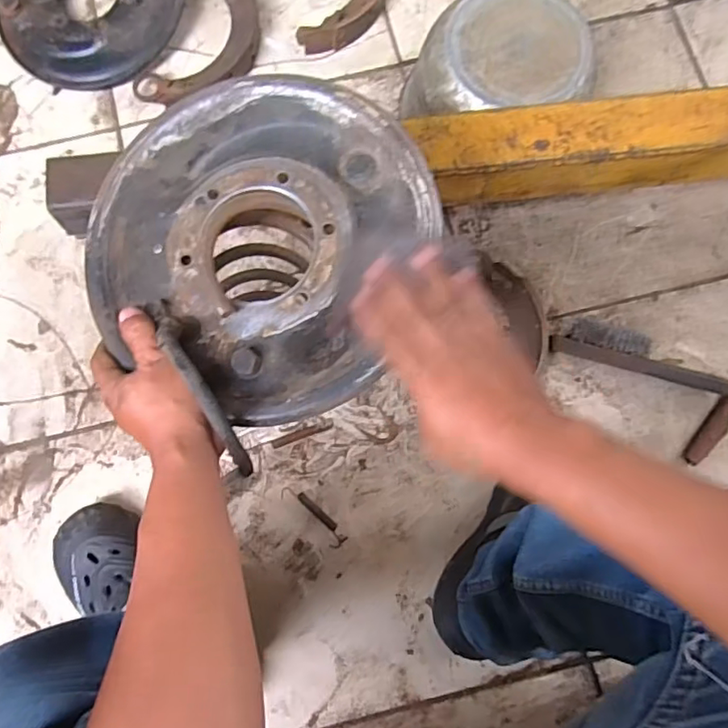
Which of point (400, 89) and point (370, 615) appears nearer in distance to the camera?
point (370, 615)

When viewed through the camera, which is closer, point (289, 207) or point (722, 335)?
point (289, 207)

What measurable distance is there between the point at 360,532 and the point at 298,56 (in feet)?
2.113

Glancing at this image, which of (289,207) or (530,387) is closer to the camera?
(530,387)

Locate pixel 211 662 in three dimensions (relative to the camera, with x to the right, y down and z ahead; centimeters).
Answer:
(-7.8, 15.1, 27.0)

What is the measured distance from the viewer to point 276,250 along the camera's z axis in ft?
1.833

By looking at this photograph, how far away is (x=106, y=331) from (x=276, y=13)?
618 millimetres

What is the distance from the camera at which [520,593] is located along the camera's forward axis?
1.690ft

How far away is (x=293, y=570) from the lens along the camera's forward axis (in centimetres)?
66.2

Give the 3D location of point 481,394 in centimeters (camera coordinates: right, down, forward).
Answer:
(7.1, 2.0, 36.3)

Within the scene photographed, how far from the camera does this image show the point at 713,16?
34.79 inches

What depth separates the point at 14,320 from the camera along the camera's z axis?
0.690m

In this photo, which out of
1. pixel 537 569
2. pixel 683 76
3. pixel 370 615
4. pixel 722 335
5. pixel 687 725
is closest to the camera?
pixel 687 725

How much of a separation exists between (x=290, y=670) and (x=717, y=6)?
105.6 centimetres

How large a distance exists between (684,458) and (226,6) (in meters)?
0.852

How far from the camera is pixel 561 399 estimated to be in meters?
0.745

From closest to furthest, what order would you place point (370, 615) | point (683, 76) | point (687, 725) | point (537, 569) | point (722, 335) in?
point (687, 725) → point (537, 569) → point (370, 615) → point (722, 335) → point (683, 76)

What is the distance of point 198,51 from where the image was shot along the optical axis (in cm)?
79.7

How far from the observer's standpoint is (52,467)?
659mm

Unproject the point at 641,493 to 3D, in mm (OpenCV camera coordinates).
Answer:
(142, 69, 309)

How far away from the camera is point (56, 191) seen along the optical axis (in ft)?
1.836

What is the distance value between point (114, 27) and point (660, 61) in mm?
751

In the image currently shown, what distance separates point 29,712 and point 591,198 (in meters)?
0.822
